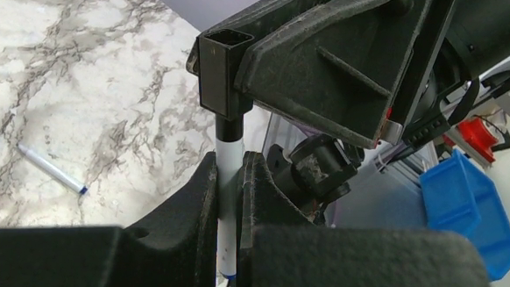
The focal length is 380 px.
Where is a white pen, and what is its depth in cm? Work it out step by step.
Pixel: (30, 154)
Edges: (18, 147), (85, 192)
Span in the image = √((85 − 18)² + (192 − 147)²) = 81 px
Physical span ≈ 8.2 cm
Depth = focal length × physical span / span in the image = 380 × 8.2 / 81 = 38.5 cm
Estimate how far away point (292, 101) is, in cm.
11.8
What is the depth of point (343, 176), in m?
0.483
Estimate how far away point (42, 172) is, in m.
0.394
